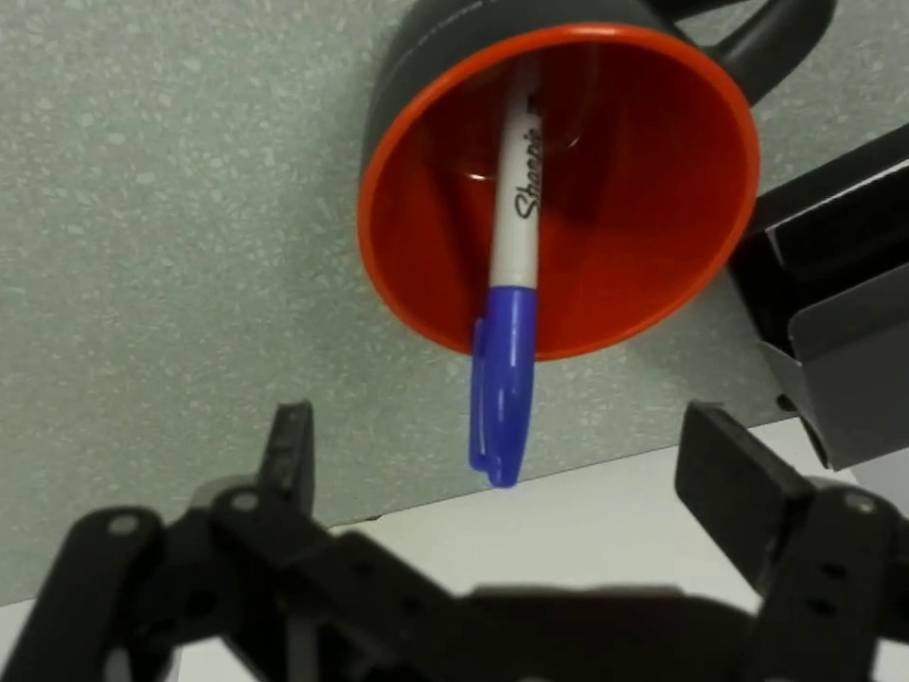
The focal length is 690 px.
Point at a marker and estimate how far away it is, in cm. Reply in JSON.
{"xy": [505, 328], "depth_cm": 16.9}
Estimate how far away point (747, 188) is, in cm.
14.3
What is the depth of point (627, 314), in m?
0.175
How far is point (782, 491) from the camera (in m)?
0.122
